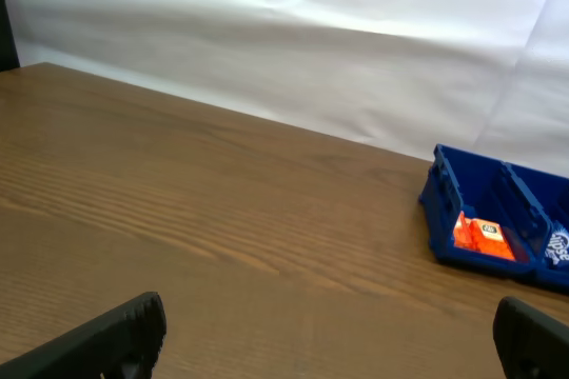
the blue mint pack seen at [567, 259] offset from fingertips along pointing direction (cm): 24.7
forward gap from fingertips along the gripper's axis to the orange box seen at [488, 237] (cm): 26.2
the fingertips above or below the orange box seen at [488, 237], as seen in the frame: below
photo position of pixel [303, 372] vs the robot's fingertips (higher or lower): lower
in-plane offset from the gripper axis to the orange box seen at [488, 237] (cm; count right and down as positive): 17.1, 14.6
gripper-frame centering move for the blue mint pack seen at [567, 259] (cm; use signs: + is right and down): 25.6, 16.2
